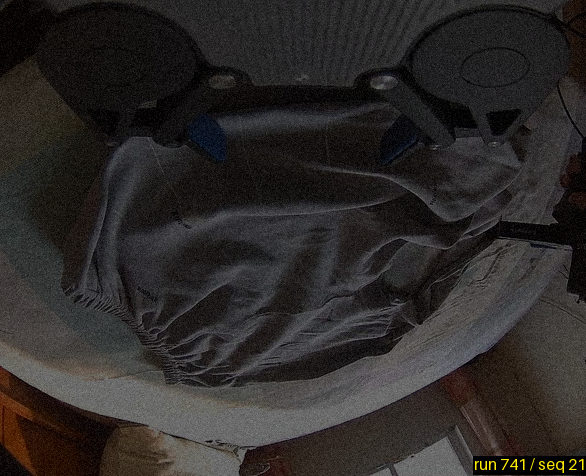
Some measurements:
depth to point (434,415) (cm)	185.1
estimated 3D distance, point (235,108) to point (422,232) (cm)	16.5
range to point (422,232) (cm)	20.4
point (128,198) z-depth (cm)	15.3
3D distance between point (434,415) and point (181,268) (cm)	274.8
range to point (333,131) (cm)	16.1
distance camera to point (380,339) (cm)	39.6
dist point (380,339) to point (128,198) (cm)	39.7
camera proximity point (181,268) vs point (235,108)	point (235,108)
